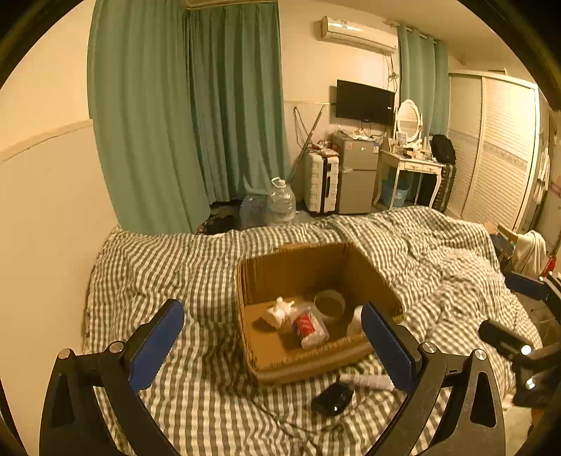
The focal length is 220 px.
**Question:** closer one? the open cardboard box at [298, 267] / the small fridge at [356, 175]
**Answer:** open cardboard box

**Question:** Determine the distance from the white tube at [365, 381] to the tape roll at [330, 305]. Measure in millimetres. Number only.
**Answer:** 202

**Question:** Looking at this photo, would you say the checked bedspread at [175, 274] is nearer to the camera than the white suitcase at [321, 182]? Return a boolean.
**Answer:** true

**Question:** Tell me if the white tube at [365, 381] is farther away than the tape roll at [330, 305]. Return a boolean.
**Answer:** false

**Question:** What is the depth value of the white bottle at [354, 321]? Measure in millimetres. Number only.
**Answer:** 382

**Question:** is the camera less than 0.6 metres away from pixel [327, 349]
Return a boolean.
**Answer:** true

